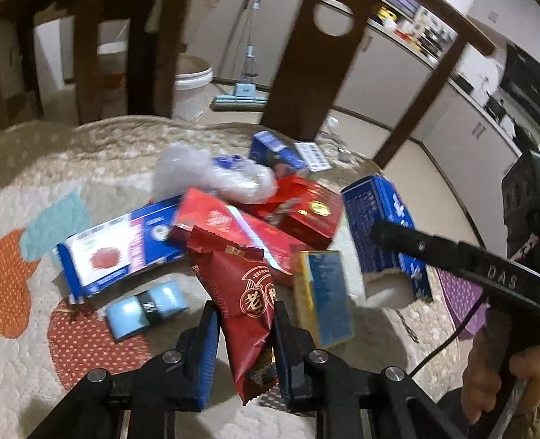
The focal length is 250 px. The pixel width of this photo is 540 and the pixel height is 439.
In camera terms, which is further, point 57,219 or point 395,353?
point 395,353

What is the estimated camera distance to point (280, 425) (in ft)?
0.49

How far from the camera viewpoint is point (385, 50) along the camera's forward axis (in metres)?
1.31

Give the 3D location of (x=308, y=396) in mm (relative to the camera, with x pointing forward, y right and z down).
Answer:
(62, 13, 53)

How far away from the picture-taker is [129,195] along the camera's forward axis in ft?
0.78

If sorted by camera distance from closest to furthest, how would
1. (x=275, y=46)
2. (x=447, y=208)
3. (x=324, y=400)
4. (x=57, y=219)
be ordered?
1. (x=324, y=400)
2. (x=57, y=219)
3. (x=275, y=46)
4. (x=447, y=208)

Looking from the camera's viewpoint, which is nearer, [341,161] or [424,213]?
[341,161]

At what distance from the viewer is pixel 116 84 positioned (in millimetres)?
940

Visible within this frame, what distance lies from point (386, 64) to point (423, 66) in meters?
0.35

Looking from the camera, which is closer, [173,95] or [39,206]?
[39,206]

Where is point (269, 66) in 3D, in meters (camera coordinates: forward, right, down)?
(1.350, 0.020, -0.943)

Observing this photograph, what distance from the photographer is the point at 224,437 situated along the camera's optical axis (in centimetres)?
13.2

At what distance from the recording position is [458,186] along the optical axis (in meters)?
1.74

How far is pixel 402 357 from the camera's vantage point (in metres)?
0.22

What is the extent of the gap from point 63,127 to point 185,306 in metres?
0.26

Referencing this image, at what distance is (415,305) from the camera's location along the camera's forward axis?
27.3cm

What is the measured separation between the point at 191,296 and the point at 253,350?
0.385 feet

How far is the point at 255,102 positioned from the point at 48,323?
132.6 centimetres

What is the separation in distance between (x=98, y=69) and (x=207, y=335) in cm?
28.7

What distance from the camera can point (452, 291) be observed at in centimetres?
35.1

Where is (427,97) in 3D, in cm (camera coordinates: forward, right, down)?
(29.7, 24.4, -19.1)

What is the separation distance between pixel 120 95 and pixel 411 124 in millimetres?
1271

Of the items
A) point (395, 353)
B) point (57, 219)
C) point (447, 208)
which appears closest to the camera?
point (57, 219)
